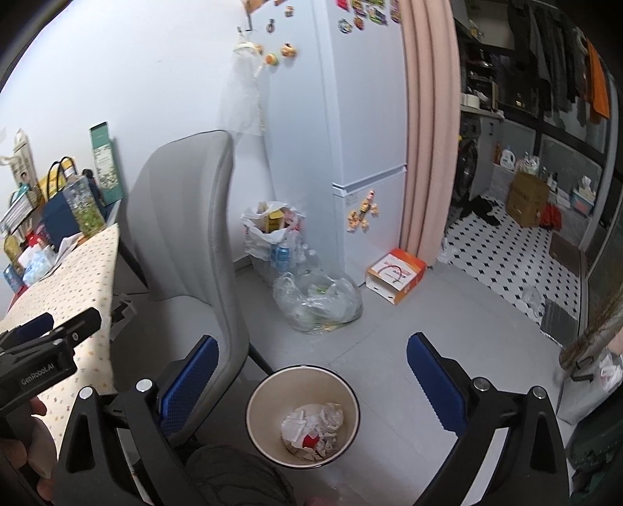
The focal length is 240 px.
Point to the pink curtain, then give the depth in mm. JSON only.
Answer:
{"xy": [426, 117], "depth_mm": 778}

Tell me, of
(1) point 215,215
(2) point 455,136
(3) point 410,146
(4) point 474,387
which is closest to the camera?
(4) point 474,387

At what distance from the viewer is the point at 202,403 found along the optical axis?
0.438m

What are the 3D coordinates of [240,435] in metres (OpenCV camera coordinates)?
(-0.271, 0.640, 0.716)

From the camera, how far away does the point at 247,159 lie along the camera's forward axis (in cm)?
109.8

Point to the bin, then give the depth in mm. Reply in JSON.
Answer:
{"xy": [257, 420], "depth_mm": 464}

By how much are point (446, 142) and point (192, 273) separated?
106.7 cm

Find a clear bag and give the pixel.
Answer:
(317,300)

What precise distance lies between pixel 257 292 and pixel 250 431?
920 mm

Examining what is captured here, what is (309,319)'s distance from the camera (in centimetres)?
101.1

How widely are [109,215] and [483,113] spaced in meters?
2.321

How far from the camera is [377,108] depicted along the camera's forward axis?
0.731 m

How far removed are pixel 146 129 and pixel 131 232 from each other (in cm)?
53.6

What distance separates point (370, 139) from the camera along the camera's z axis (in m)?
0.792

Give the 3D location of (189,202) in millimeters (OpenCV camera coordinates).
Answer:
(-286, -150, 495)

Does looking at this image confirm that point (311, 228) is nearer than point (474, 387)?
No

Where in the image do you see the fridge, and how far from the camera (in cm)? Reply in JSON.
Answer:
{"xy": [362, 117], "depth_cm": 71.3}

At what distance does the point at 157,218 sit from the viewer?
57.6cm

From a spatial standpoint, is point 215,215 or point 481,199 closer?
point 215,215

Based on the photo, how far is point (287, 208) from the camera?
3.863 ft

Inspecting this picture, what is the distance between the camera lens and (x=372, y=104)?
71.0 cm
